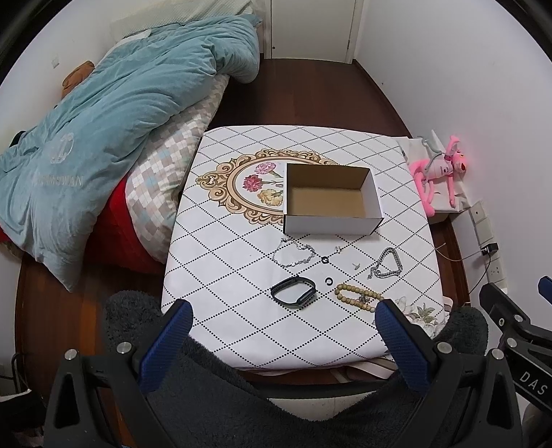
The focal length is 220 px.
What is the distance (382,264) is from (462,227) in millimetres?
753

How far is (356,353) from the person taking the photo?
318 mm

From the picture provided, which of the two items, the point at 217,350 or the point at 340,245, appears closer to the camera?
the point at 217,350

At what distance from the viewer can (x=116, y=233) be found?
46.6 cm

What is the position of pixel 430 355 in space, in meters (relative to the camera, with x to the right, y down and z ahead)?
(0.058, 0.048, 0.057)

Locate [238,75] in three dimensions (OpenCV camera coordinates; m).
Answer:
(-0.196, -0.764, 0.939)

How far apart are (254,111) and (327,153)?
41.22 inches

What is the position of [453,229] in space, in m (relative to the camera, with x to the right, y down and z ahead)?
(0.867, 0.013, 0.828)

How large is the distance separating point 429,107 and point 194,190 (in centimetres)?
126.0

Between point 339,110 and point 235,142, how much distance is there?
1.157 meters

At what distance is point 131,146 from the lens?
1.400ft

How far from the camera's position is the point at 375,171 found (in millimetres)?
510

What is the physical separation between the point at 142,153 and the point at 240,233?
35.1cm

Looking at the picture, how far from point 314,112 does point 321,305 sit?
134.8 centimetres

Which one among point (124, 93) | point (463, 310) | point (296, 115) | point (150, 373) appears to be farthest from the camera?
point (296, 115)

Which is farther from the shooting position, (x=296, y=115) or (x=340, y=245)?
(x=296, y=115)

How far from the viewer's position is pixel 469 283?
683 mm

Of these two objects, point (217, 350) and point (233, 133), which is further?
point (233, 133)

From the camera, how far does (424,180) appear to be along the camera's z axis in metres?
0.817

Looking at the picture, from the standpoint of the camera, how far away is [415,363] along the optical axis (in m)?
0.061

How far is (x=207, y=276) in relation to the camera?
387 mm

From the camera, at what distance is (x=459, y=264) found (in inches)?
29.94

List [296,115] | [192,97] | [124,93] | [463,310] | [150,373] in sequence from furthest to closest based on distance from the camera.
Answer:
[296,115] > [192,97] > [124,93] > [463,310] > [150,373]
